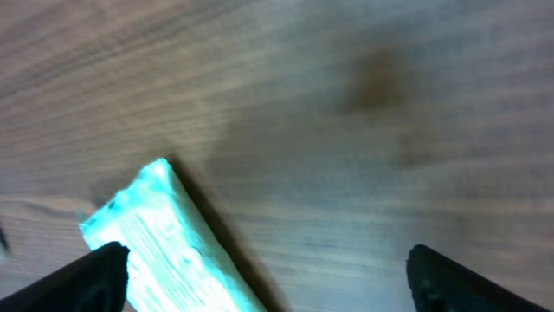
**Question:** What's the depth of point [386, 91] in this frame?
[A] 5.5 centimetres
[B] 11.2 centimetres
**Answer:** B

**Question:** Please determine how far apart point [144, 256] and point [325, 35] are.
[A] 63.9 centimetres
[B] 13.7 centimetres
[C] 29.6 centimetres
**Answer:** B

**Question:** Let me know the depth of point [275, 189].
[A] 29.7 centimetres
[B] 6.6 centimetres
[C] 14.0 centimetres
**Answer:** C

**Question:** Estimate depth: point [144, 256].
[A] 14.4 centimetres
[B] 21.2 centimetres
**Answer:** A

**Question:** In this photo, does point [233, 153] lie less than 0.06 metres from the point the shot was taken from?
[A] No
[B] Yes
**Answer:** A

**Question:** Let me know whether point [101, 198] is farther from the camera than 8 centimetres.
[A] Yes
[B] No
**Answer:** A

